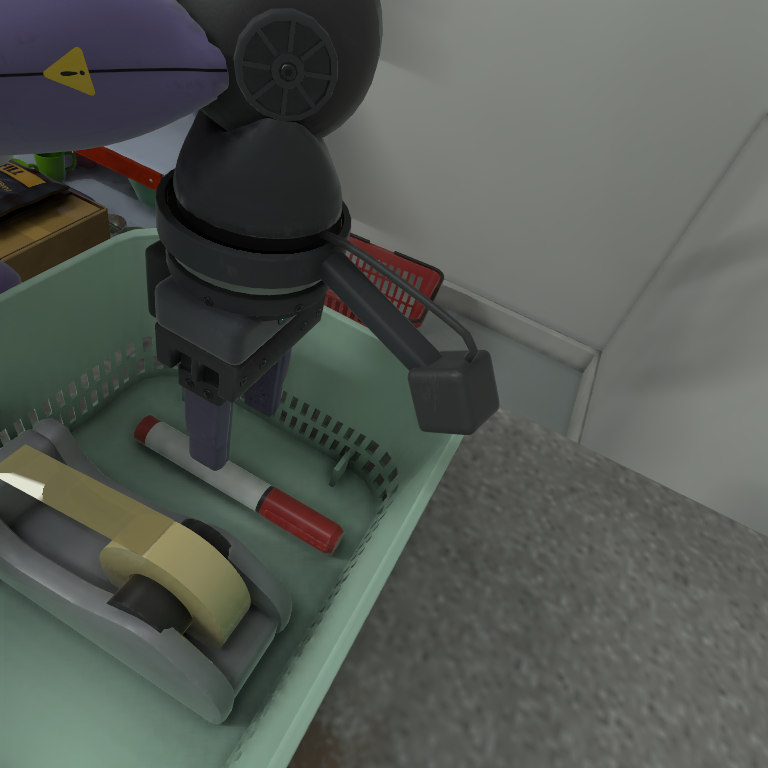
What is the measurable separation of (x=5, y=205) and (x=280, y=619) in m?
1.413

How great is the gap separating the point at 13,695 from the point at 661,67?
1.668 meters

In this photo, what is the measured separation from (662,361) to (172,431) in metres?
1.126

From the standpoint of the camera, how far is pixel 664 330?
1.307 meters

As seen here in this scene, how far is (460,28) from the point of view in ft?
4.951

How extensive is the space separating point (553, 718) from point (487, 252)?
1.685 meters

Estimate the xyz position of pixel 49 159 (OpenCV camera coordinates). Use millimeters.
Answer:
(-998, -670, 1717)

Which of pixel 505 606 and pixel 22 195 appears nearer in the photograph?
pixel 505 606

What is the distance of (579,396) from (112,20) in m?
1.819

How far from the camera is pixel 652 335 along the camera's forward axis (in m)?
1.386

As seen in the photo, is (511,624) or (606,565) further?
(606,565)

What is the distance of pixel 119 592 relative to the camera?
0.237 m

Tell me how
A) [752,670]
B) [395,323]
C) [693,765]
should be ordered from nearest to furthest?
[395,323], [693,765], [752,670]

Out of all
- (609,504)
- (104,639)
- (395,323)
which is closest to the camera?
(395,323)

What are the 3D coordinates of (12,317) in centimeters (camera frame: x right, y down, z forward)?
(-18.2, -3.3, 28.1)

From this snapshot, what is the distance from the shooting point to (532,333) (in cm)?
194.5

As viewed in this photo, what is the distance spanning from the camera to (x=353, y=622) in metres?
0.208

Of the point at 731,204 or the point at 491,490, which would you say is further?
the point at 731,204

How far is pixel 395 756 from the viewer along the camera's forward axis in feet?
0.874

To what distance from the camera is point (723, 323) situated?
0.981 metres

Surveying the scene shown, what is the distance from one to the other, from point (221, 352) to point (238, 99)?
8.9 cm

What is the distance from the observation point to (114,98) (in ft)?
0.489

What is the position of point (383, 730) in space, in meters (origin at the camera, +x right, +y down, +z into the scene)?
(0.000, 0.164, 0.273)
